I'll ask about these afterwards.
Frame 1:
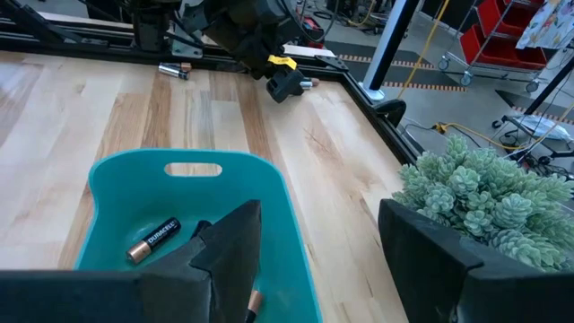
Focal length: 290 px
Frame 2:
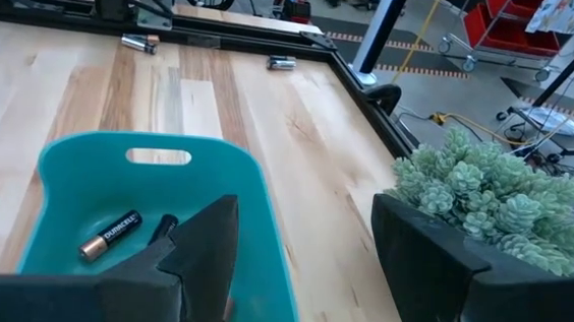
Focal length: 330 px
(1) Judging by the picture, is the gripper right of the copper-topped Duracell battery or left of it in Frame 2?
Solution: right
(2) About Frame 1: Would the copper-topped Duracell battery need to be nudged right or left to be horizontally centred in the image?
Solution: right
